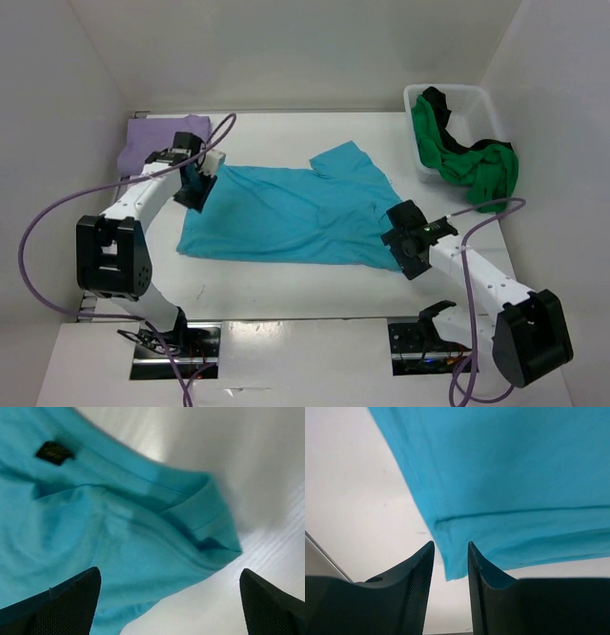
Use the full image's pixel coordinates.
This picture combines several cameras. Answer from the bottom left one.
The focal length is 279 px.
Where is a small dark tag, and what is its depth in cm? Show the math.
Pixel: (54, 451)
Edges: (52, 462), (60, 442)
Size in the image = √((60 − 52)² + (462 − 442)²) = 22 px
True size ≈ 1.3 cm
Distance = focal length × true size ÷ size in the image = 279 × 1.3 ÷ 22 = 16.5 cm
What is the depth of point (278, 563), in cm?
16.9
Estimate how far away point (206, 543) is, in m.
0.166
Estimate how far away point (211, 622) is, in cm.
20.5
